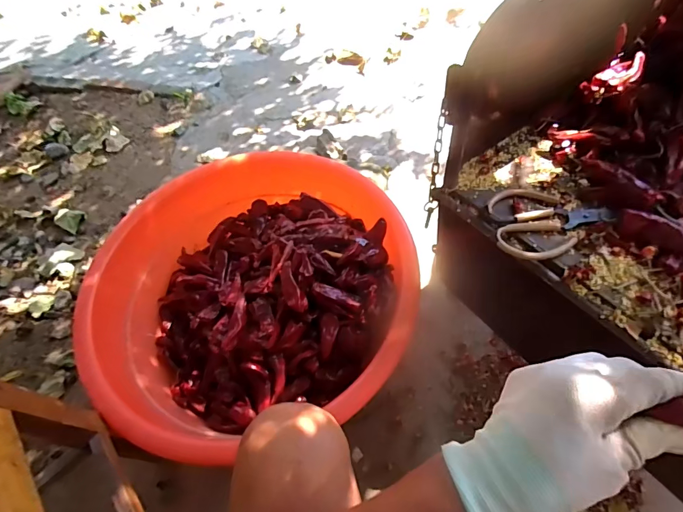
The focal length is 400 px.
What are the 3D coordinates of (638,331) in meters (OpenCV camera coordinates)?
(0.310, 0.079, 0.420)

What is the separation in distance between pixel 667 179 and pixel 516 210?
6.65 inches

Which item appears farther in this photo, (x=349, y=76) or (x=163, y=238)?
(x=349, y=76)

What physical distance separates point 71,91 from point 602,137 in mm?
1590

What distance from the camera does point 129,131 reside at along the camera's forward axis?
1.325 m

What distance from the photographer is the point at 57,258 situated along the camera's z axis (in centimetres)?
103.2

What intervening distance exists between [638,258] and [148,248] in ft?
2.693

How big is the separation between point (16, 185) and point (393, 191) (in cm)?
115.0

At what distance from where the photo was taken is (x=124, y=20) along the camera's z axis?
180.5cm

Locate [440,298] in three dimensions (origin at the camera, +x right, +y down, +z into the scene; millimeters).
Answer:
(201, 86, 813)

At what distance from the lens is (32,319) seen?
0.947 m

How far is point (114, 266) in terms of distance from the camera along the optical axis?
30.00 inches

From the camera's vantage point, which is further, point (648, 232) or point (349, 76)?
point (349, 76)

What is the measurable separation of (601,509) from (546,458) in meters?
0.645

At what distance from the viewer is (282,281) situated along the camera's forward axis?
671 millimetres

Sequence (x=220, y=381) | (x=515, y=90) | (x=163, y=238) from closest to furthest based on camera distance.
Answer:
(x=515, y=90) → (x=220, y=381) → (x=163, y=238)

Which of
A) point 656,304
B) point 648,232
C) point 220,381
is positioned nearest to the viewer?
point 656,304

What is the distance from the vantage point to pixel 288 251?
0.703 metres

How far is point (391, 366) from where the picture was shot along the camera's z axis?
0.600 metres

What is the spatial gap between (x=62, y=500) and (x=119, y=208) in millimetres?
745

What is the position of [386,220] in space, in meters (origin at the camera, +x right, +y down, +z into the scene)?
(0.083, -0.065, 0.738)

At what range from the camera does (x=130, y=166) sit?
4.107 ft

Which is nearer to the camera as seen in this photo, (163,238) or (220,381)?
(220,381)
